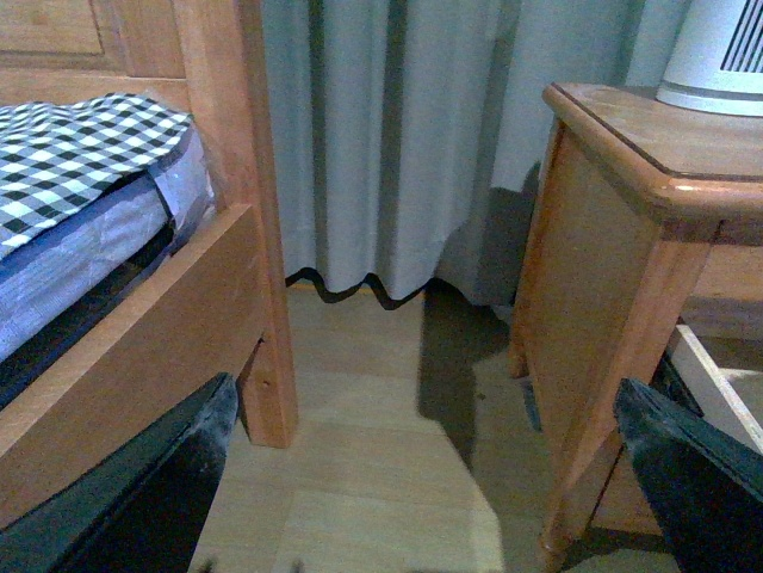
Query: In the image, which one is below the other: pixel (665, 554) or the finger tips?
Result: Pixel (665, 554)
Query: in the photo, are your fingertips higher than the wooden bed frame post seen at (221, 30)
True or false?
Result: False
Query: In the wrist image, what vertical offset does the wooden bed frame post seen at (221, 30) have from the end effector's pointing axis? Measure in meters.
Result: 0.062 m up
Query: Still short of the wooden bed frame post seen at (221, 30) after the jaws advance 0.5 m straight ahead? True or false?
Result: False
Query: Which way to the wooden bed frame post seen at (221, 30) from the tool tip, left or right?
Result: Left
